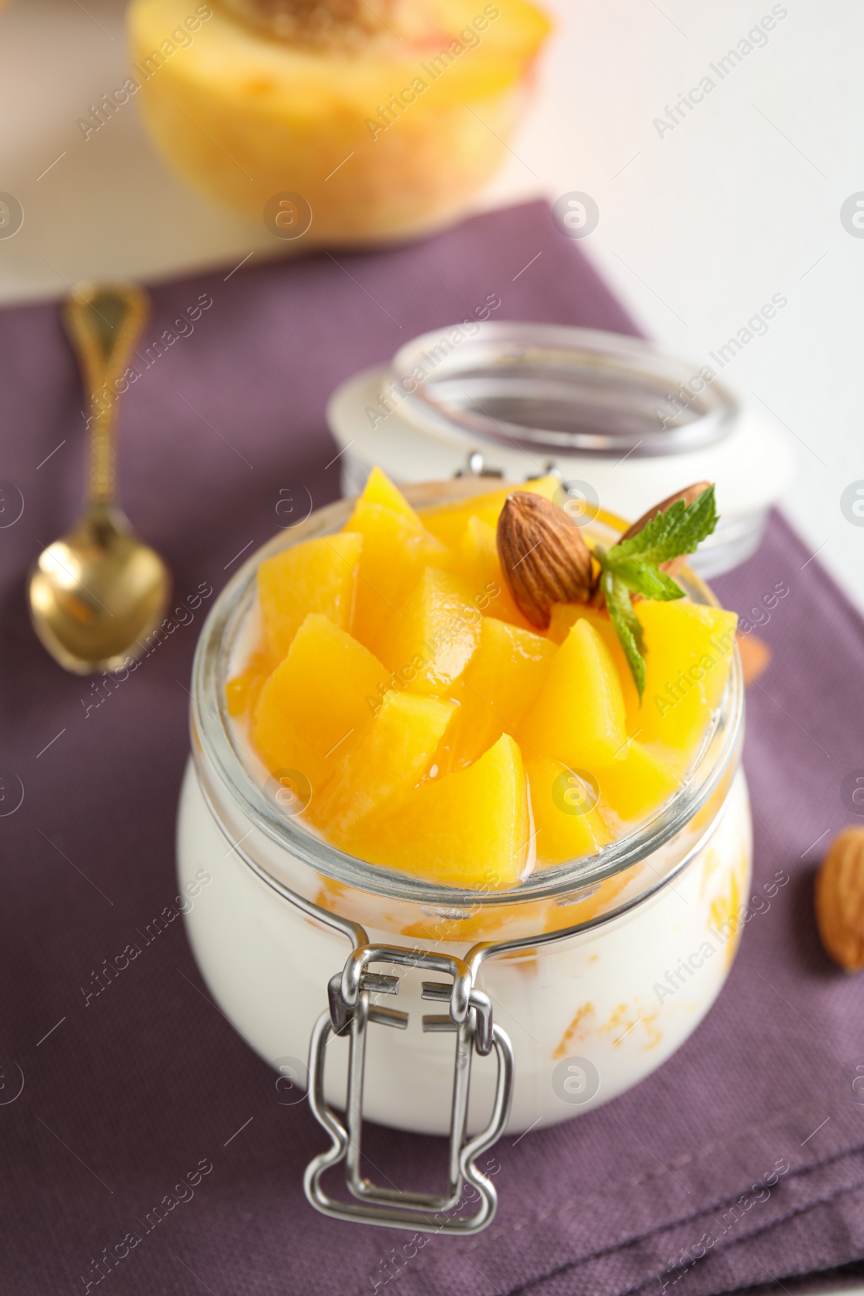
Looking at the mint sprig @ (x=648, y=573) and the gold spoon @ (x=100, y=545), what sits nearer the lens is the mint sprig.
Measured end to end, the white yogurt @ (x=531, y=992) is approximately 8 centimeters.
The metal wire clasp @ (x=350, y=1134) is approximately 3 centimeters in width.
